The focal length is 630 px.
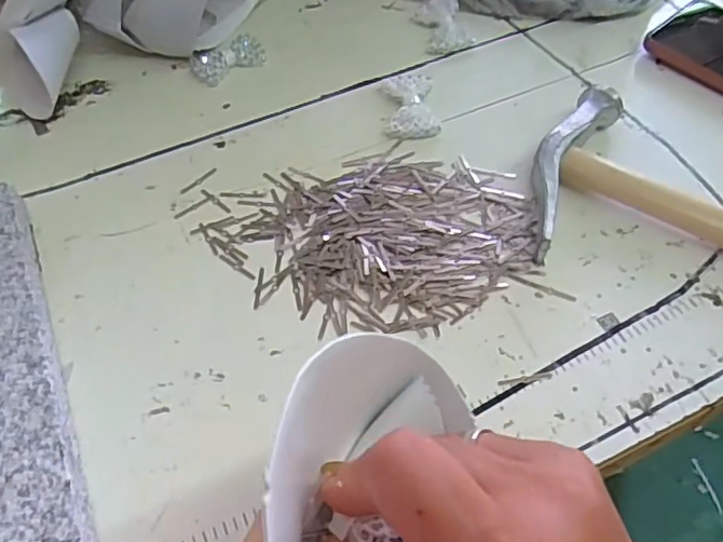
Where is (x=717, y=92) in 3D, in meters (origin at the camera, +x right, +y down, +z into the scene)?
(0.259, -0.130, 0.461)

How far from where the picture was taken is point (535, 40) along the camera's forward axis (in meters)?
0.499

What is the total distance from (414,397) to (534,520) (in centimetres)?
7.0

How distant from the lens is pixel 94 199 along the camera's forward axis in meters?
0.419

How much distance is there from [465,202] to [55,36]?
30.3cm

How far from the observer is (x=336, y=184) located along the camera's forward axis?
41.9 cm

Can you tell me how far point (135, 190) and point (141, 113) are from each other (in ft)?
0.250

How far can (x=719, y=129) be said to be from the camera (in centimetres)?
43.4

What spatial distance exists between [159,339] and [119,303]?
36 millimetres

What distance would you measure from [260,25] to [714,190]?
360 mm

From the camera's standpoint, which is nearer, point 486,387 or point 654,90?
point 486,387

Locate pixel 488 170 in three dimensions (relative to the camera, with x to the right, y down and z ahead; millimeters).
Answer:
(85, -68, 424)

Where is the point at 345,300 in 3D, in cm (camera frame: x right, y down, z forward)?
(-0.9, 1.7, 36.7)

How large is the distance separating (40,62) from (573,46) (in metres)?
0.389

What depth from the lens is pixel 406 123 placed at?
44.0cm

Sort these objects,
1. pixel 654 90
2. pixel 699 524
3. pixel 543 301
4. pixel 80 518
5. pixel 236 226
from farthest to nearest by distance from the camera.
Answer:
pixel 699 524 > pixel 654 90 > pixel 236 226 > pixel 543 301 > pixel 80 518

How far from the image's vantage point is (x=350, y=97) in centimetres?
46.8

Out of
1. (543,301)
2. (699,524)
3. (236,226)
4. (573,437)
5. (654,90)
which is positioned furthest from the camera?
(699,524)

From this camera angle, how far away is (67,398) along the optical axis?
33.4 centimetres

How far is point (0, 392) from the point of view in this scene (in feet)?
1.019

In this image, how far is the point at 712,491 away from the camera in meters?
1.033

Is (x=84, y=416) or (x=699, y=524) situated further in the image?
(x=699, y=524)
